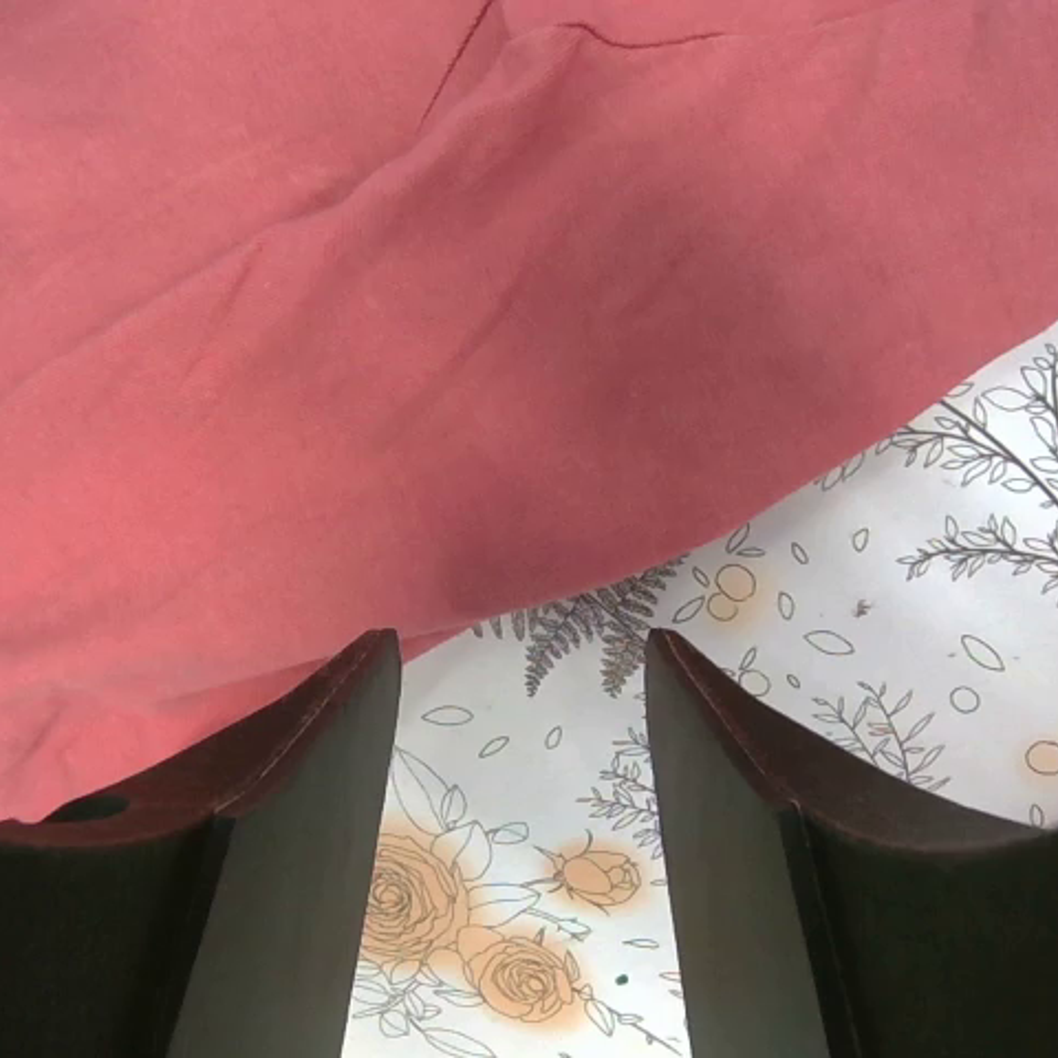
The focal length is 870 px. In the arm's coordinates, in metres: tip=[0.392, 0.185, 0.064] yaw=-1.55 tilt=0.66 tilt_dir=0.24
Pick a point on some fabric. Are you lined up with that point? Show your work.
Fabric: at (265, 331)
Going straight down, the gripper lands at: (553, 584)
Gap right in the picture ≈ -0.062 m
Gap up in the picture ≈ 0.053 m
Picture right, in the arm's axes = (cos(yaw), sin(yaw)) = (cos(-1.55), sin(-1.55)) = (0.021, -1.000)
Picture up, in the arm's axes = (-sin(yaw), cos(yaw)) = (1.000, 0.021)
Move = gap right × picture right + gap up × picture up = -0.062 × (0.021, -1.000) + 0.053 × (1.000, 0.021) = (0.052, 0.063) m
Target = tip + move = (0.392, 0.185) + (0.052, 0.063) = (0.444, 0.248) m
Distance to move = √(0.052² + 0.063²) = 0.082 m
Lined up (within 0.02 m)? 0.082 ≥ 0.02, so no
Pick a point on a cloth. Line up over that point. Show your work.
Cloth: at (1008, 649)
Going straight down, the gripper lands at: (553, 584)
Gap right in the picture ≈ 0.097 m
Gap up in the picture ≈ -0.012 m
Picture right, in the arm's axes = (cos(yaw), sin(yaw)) = (cos(-1.55), sin(-1.55)) = (0.021, -1.000)
Picture up, in the arm's axes = (-sin(yaw), cos(yaw)) = (1.000, 0.021)
Move = gap right × picture right + gap up × picture up = 0.097 × (0.021, -1.000) + (-0.012) × (1.000, 0.021) = (-0.010, -0.097) m
Target = tip + move = (0.392, 0.185) + (-0.010, -0.097) = (0.382, 0.088) m
Distance to move = √((-0.010)² + (-0.097)²) = 0.098 m
Lined up before the move (within 0.02 m)? 0.098 ≥ 0.02, so no
